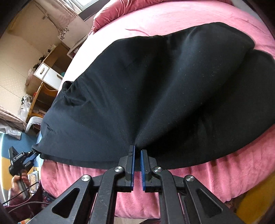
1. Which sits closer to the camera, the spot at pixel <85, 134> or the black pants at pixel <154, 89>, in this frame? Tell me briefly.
The black pants at pixel <154, 89> is closest.
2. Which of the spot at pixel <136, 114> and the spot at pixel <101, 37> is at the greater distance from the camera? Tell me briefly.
The spot at pixel <101, 37>, I'd say.
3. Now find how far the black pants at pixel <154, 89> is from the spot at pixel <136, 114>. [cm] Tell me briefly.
Close to 4.4 centimetres.
